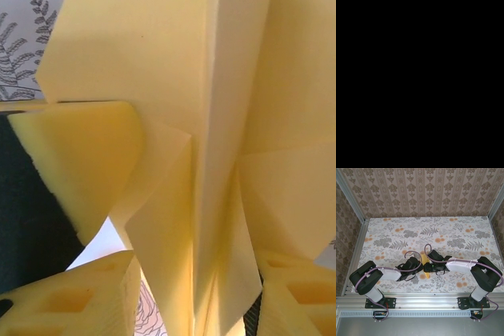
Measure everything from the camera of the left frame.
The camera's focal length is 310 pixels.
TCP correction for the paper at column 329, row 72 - right: 0.039m; up: 0.053m
